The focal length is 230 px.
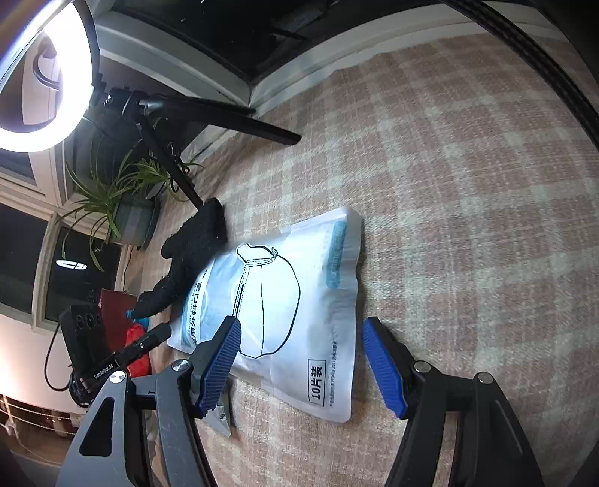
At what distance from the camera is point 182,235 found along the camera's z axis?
0.26 metres

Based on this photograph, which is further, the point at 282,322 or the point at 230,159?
the point at 230,159

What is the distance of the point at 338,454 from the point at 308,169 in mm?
214

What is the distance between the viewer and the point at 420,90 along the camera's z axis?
0.13 metres

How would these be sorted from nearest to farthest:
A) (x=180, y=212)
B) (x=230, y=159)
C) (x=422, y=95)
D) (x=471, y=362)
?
(x=471, y=362) → (x=422, y=95) → (x=230, y=159) → (x=180, y=212)

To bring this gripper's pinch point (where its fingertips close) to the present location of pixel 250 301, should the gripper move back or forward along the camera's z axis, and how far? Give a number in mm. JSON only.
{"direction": "forward", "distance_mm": 22}

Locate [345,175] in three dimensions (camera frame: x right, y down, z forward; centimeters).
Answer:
(3.3, -6.1, 15.8)

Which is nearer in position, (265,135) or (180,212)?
(265,135)

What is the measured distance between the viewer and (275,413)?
5.65 inches

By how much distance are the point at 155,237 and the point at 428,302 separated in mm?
535

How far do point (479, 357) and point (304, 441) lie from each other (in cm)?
12.3

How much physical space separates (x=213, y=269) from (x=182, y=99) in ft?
0.57

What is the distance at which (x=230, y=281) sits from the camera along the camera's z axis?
0.576ft

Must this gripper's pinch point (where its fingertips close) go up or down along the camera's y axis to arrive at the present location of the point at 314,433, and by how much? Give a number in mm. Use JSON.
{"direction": "down", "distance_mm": 78}

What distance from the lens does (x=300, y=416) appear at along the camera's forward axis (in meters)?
0.13

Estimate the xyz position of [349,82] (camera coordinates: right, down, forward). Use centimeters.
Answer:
(5.1, -18.1, 18.0)

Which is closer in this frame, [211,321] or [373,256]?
[373,256]

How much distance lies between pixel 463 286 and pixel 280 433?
0.512 feet

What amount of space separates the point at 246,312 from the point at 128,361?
0.16 m

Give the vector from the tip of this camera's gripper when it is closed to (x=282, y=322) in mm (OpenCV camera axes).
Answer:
(-11, 0, 0)

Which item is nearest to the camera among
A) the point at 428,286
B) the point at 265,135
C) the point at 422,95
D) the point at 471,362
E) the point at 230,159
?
the point at 471,362

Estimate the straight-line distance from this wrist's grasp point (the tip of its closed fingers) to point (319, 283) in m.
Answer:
0.03

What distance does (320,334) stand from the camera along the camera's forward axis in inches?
4.57

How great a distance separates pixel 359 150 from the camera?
0.507 ft

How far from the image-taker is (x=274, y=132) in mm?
194

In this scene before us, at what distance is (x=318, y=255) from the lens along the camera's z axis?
130 millimetres

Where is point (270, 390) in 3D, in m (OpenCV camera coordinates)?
(-0.021, 0.092, 0.144)
